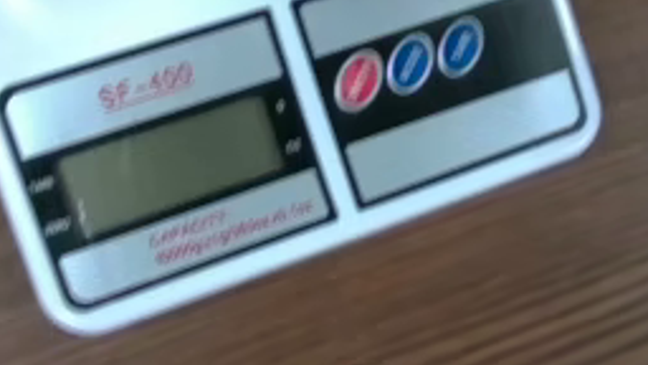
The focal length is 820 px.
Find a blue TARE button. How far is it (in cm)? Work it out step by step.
Pixel: (464, 36)
Edges: (451, 78), (471, 17)
Size in pixels = sqrt((471 - 451)**2 + (78 - 17)**2) = 64 px
True size ~ 1.7 cm
Depth = focal length * true size / size in pixels = 820 * 1.7 / 64 = 21.8 cm
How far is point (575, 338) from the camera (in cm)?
23.3
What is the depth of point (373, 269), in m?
0.224
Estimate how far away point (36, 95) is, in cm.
19.1
